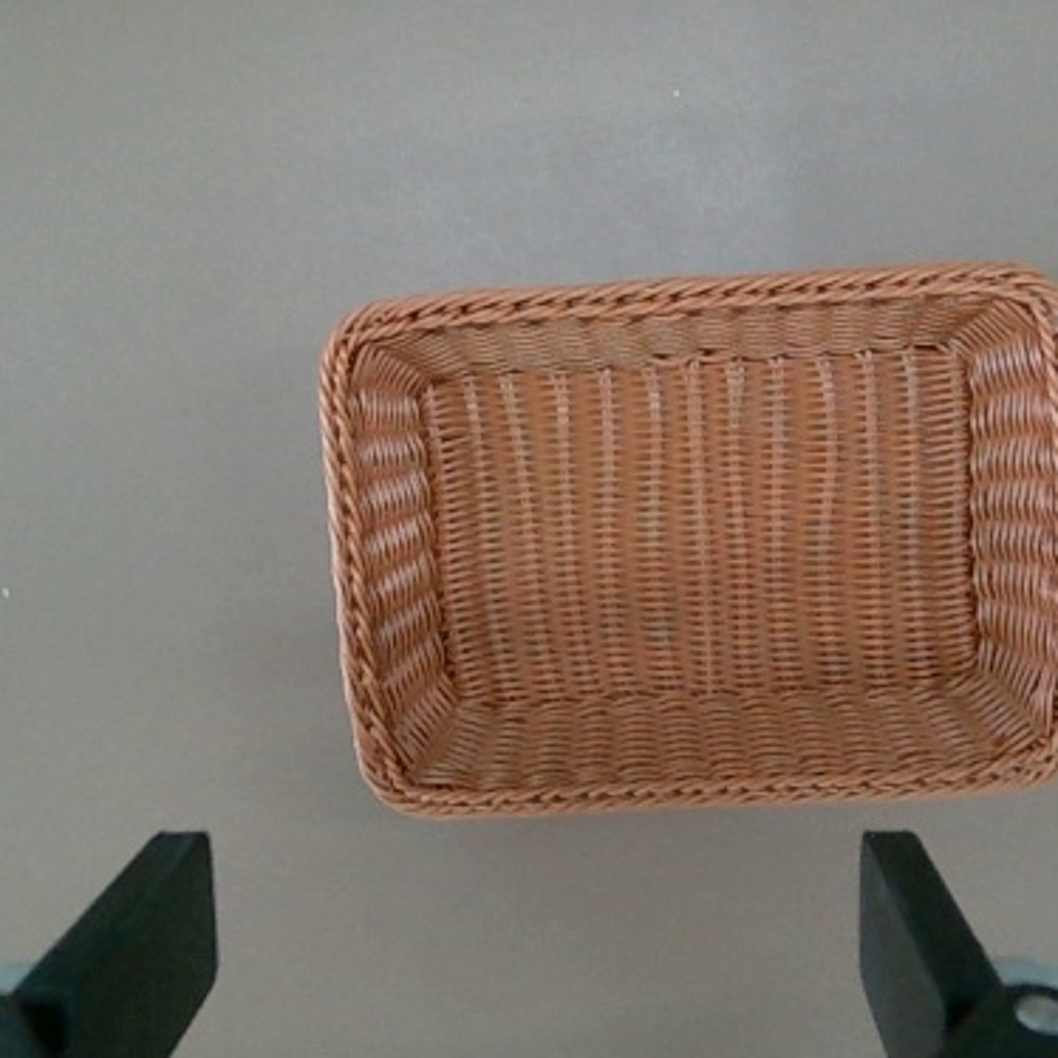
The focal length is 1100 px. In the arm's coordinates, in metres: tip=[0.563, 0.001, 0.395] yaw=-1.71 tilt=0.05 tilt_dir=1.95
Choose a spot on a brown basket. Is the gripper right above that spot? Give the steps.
Brown basket: pixel (691, 541)
Where the gripper would land: (624, 477)
Gap right in the picture ≈ 0.034 m
Gap up in the picture ≈ -0.033 m
Picture right, in the arm's axes = (cos(yaw), sin(yaw)) = (cos(-1.71), sin(-1.71)) = (-0.139, -0.990)
Picture up, in the arm's axes = (-sin(yaw), cos(yaw)) = (0.990, -0.139)
Move = gap right × picture right + gap up × picture up = 0.034 × (-0.139, -0.990) + (-0.033) × (0.990, -0.139) = (-0.037, -0.029) m
New position = tip + move = (0.563, 0.001) + (-0.037, -0.029) = (0.526, -0.028) m
Length of the move = √((-0.037)² + (-0.029)²) = 0.047 m
Lined up (within 0.02 m)? 0.047 ≥ 0.02, so no
